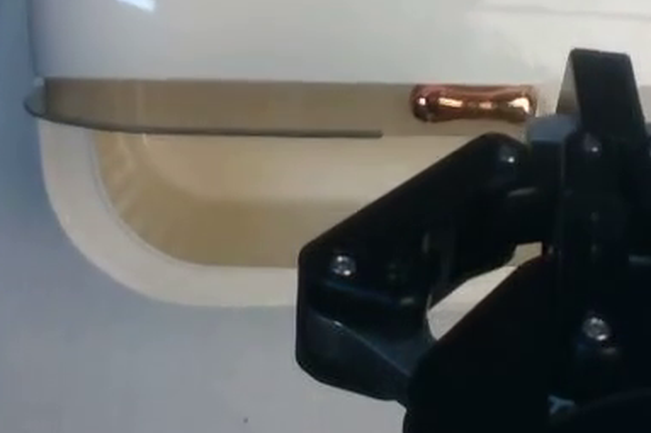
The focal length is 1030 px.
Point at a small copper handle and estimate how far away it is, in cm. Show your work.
Location: (435, 104)
Endpoints: (411, 102), (536, 105)
Span in pixels = √((536 − 411)² + (105 − 102)²) = 125 px
Physical span ≈ 4.3 cm
Depth = focal length × physical span ÷ span in pixels = 1030 × 4.3 ÷ 125 = 35.4 cm
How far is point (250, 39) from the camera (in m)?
0.350
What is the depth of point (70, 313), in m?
0.640
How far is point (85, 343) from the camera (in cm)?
64.6
